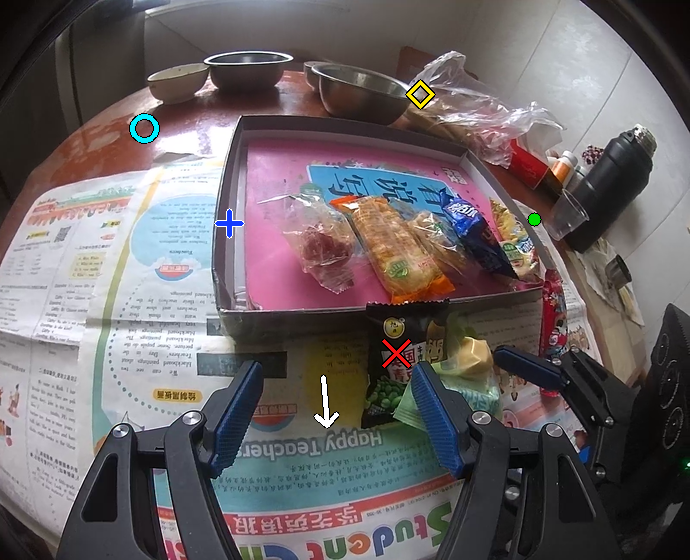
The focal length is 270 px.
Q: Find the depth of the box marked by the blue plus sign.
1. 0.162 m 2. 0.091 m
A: 1.
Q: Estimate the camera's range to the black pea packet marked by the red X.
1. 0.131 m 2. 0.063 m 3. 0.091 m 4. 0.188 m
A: 1.
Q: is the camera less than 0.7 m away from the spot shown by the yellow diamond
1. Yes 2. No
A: 1.
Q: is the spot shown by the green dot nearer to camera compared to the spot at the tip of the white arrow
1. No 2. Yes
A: 1.
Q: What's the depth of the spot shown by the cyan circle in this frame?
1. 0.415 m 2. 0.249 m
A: 2.
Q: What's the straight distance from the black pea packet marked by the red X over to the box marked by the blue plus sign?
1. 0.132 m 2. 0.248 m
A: 1.
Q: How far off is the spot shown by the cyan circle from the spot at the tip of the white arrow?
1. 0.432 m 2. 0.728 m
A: 1.
